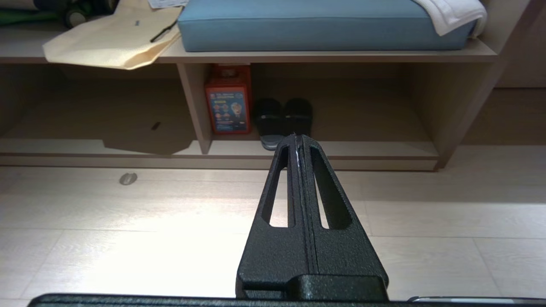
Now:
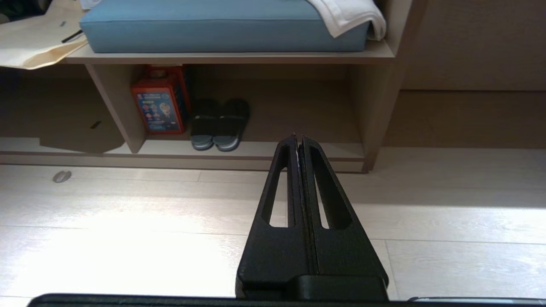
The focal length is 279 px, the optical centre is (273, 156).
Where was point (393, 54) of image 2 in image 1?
[495, 52]
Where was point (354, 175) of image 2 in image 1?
[423, 174]
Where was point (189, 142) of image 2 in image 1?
[259, 142]
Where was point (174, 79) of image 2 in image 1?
[244, 78]
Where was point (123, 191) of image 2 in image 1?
[196, 193]
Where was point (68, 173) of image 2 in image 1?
[133, 175]
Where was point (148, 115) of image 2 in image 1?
[218, 115]
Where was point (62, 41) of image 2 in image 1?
[150, 40]
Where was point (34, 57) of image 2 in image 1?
[133, 57]
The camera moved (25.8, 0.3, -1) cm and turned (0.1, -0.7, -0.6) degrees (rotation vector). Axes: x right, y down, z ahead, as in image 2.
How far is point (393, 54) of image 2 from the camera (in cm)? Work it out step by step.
Match in image 1: (495, 52)
Lens distortion: small
Corrected for the turn = (495, 52) rotated by (-0.1, 0.7, 0.6) degrees = (502, 54)
Parallax in x = 502 - 393 = 109 px
Pixels from centre = 502 - 273 = 229 px
Depth = (focal length × move right - pixels from centre × move ahead) / parallax = (279 × 25.8 - 229 × (-1)) / 109 = (7198.2 - (-229)) / 109 = 7427.2 / 109 = 68.1 cm
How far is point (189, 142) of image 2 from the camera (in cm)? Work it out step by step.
Match in image 1: (259, 142)
Lens distortion: small
Corrected for the turn = (259, 142) rotated by (-0.1, 0.7, 0.6) degrees = (263, 142)
Parallax in x = 263 - 189 = 74 px
Pixels from centre = 263 - 273 = -10 px
Depth = (focal length × move right - pixels from centre × move ahead) / parallax = (279 × 25.8 - (-10) × (-1)) / 74 = (7198.2 - 10) / 74 = 7188.2 / 74 = 97.1 cm
